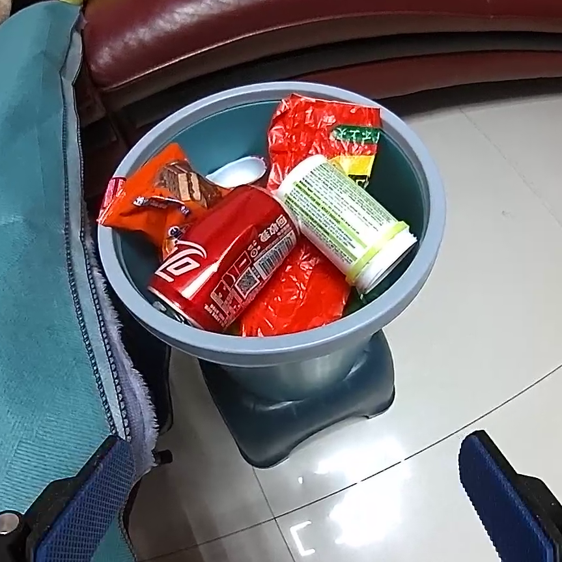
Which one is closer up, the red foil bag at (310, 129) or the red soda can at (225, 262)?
the red soda can
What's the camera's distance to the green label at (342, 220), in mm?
242 millimetres
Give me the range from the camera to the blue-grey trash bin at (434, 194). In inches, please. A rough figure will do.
10 inches
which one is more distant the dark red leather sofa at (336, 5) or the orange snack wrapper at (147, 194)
the dark red leather sofa
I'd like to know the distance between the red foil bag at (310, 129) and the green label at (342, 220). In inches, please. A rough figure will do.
4 inches
